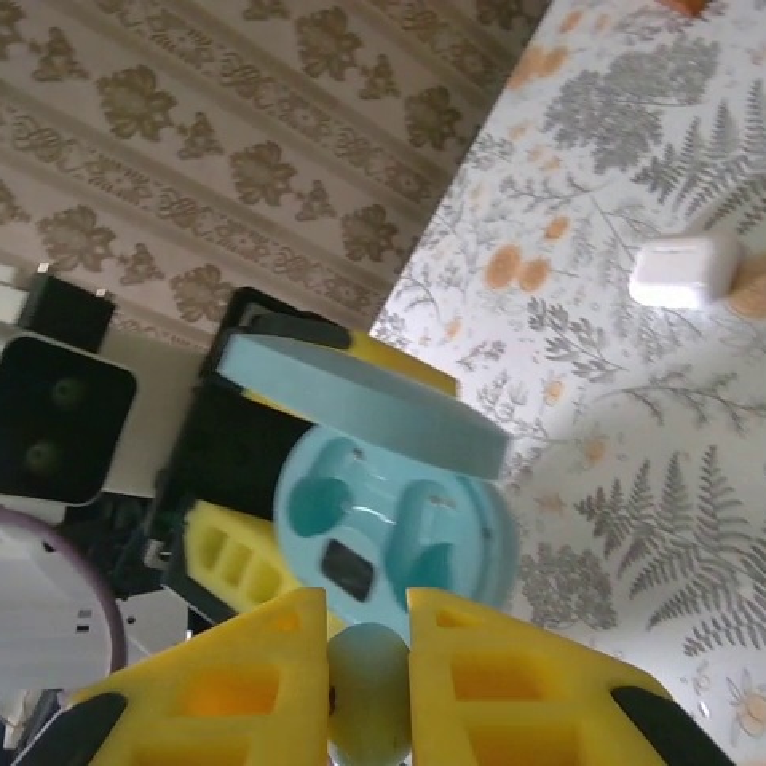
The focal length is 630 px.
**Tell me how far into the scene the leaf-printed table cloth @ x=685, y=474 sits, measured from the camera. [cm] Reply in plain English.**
The range from the camera to the leaf-printed table cloth @ x=685, y=474 is 33 centimetres.

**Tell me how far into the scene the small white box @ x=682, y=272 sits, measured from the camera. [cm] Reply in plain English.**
The range from the camera to the small white box @ x=682, y=272 is 35 centimetres.

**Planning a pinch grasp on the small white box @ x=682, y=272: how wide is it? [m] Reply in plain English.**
The physical width of the small white box @ x=682, y=272 comes out to 0.06 metres.

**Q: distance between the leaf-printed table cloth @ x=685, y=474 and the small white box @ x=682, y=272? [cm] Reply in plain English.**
The 3D distance between the leaf-printed table cloth @ x=685, y=474 and the small white box @ x=682, y=272 comes to 11 centimetres.

